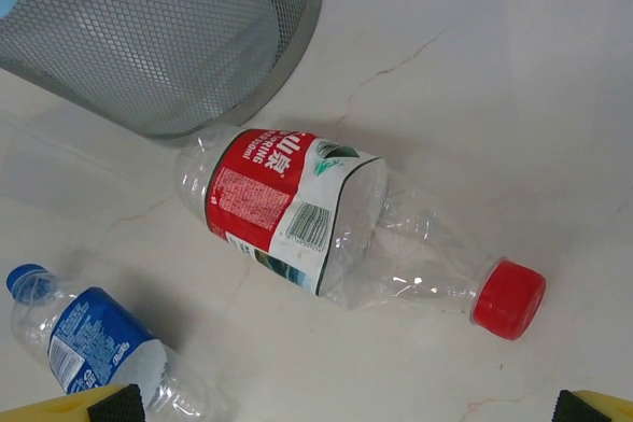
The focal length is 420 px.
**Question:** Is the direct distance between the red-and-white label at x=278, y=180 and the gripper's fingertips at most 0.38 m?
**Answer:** Yes

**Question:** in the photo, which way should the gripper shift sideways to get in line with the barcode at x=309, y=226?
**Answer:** Left

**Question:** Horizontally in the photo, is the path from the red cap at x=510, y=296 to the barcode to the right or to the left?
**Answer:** Left

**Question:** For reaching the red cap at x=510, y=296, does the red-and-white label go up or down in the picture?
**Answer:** Down

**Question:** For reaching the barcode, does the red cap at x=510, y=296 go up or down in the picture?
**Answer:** Up

